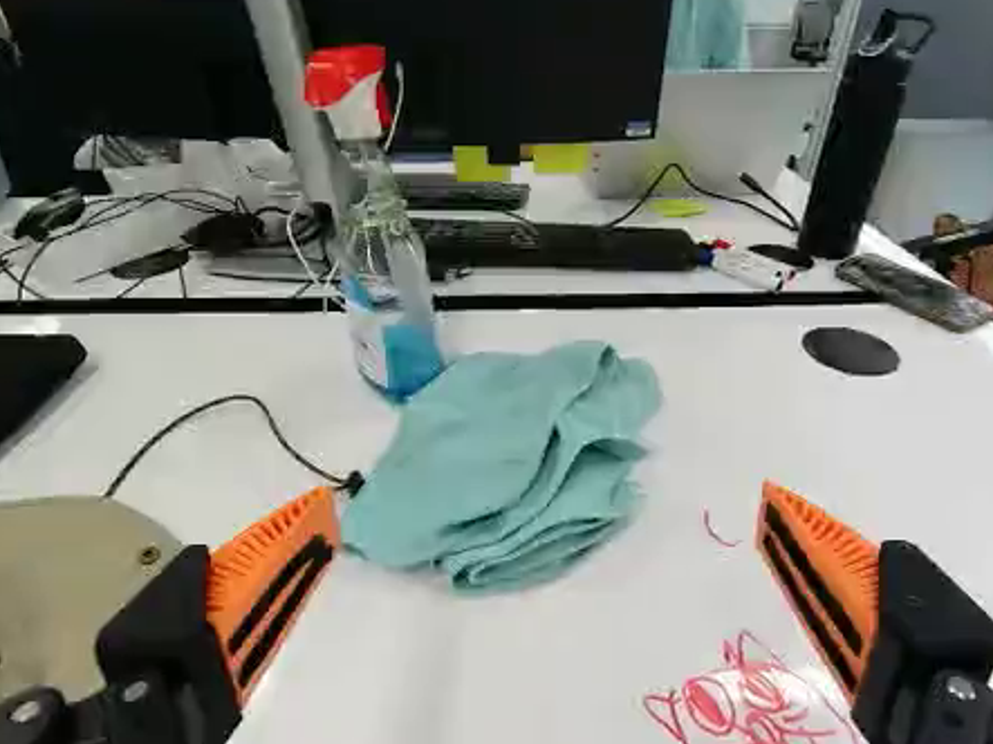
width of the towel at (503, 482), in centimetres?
18.8 centimetres

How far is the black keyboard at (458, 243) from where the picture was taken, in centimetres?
68.7 centimetres

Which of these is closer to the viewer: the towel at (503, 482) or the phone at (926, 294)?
the towel

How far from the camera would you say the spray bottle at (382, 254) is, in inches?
15.9 inches

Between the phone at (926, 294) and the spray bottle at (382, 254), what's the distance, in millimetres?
606 millimetres

